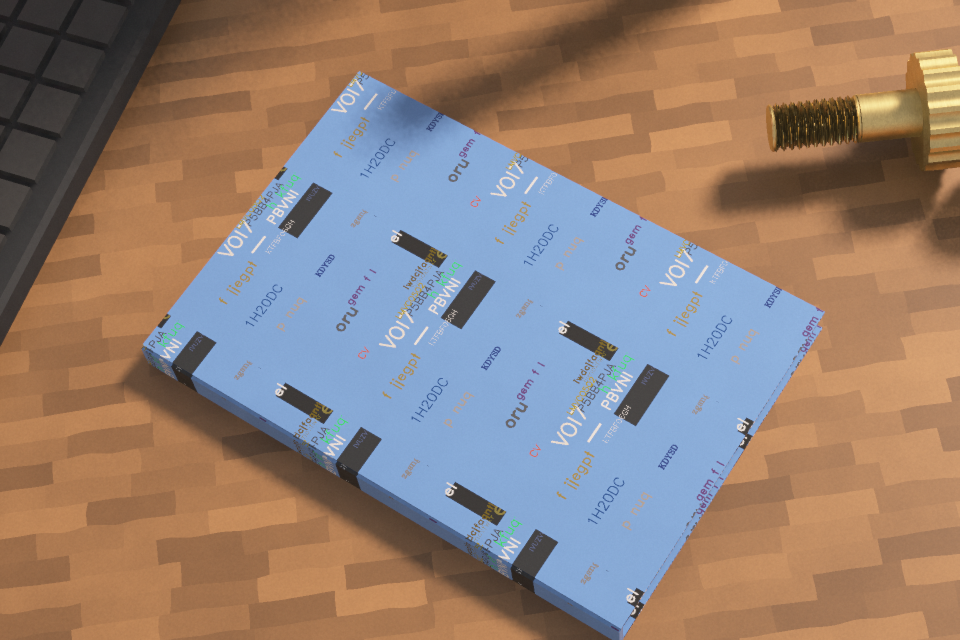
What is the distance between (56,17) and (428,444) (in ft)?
0.686

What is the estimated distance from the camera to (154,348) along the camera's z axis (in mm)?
636

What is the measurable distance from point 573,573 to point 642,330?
0.272ft

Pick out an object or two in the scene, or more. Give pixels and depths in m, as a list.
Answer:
- book [488, 350]: 0.626 m

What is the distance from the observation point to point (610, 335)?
626 millimetres

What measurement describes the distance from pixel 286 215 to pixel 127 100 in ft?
0.264

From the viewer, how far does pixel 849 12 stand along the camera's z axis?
0.688 m

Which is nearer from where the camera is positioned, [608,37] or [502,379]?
[502,379]

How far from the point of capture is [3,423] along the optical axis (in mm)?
641

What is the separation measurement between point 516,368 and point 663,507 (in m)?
0.065

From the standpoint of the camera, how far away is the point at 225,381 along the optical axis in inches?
24.75

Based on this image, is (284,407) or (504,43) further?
(504,43)

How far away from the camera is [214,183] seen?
2.220 ft

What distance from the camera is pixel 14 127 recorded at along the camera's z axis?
26.63 inches

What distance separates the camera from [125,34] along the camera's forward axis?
27.19 inches

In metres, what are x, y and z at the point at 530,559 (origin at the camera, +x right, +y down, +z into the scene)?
(0.015, 0.071, 0.594)

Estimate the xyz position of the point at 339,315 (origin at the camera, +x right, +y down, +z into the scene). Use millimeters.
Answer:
(-45, -1, 636)

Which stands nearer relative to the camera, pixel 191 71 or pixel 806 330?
pixel 806 330
